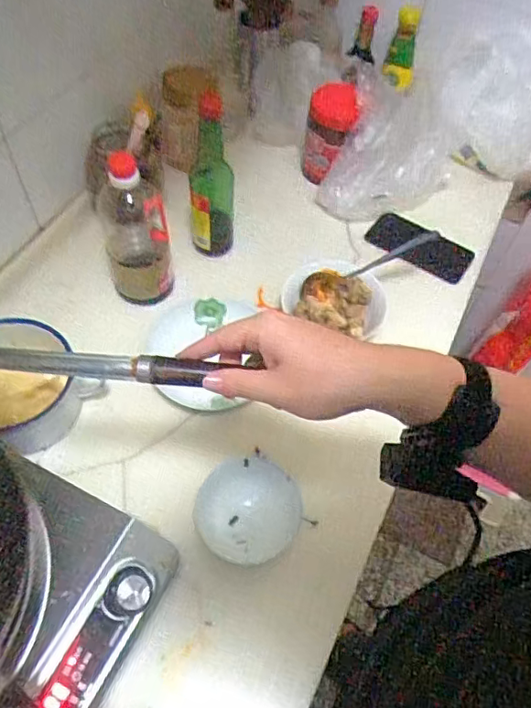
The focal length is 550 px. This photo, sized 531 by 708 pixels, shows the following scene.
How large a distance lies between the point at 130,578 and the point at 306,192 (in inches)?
26.88

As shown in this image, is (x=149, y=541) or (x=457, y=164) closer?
(x=149, y=541)

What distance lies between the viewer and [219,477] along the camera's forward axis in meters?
0.617

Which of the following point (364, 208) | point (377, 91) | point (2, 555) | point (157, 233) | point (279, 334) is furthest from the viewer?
point (364, 208)

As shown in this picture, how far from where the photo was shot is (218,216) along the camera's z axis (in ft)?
2.843

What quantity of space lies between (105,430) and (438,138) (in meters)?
0.727

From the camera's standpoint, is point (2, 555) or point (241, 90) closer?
point (2, 555)

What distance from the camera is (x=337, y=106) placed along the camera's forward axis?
2.835ft

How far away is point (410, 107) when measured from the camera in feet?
2.827

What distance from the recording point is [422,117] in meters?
0.938

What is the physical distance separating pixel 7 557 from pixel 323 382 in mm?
359

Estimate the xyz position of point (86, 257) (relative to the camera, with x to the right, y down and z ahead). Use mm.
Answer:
(-271, -146, 834)

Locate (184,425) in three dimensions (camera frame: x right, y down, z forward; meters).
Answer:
(-0.103, 0.092, 0.702)

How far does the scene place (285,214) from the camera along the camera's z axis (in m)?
0.928

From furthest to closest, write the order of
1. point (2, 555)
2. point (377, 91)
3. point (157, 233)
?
point (377, 91)
point (157, 233)
point (2, 555)

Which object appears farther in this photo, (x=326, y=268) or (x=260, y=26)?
(x=260, y=26)

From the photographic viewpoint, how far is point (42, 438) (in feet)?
2.205

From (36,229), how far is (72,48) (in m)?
0.253

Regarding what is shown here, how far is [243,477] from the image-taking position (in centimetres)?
61.8

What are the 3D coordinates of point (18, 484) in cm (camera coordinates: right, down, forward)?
(-24.5, 13.0, 54.7)

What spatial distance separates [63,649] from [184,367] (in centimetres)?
29.0

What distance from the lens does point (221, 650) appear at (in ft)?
1.906

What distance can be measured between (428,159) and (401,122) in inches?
4.25
